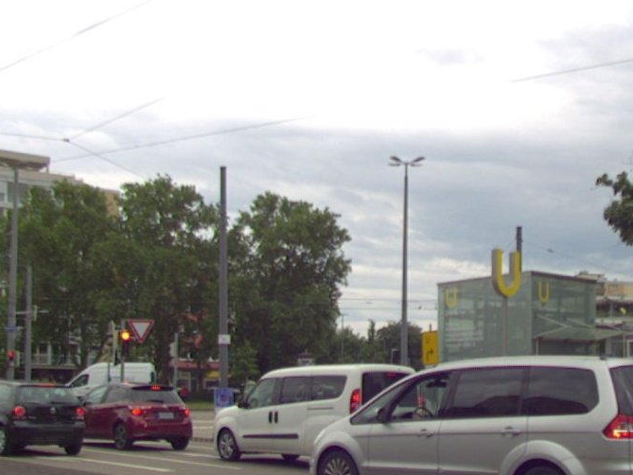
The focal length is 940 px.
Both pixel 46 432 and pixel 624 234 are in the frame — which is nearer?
pixel 46 432

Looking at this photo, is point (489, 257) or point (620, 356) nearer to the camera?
point (620, 356)

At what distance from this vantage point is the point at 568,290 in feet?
82.5

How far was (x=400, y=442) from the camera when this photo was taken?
33.3 ft

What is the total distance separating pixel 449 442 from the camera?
9675mm

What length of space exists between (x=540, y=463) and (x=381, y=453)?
2077 millimetres

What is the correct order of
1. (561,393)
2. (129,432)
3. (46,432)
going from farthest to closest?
(129,432) > (46,432) > (561,393)

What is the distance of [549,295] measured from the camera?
80.4 ft

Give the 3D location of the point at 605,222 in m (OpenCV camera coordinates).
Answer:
(10.84, -0.52, 35.13)

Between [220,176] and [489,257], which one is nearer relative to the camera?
[489,257]

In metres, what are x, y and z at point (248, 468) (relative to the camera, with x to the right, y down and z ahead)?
(-1.19, 3.98, 16.45)

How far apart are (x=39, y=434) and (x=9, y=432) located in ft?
1.71

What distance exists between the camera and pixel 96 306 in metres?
80.8

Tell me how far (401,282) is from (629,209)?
20.8 meters

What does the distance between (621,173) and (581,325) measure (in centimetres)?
1037

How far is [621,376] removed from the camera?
859 centimetres

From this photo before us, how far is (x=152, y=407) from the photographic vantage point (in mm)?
20799

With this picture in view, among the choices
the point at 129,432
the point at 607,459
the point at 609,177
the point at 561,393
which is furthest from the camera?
the point at 609,177

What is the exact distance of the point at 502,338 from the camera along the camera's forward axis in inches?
824

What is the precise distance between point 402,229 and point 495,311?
30216 mm

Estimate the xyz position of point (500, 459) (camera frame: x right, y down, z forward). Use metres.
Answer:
(1.84, 2.15, 9.17)

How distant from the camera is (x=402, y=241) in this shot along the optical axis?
180ft

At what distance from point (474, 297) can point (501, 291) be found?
4.46 meters
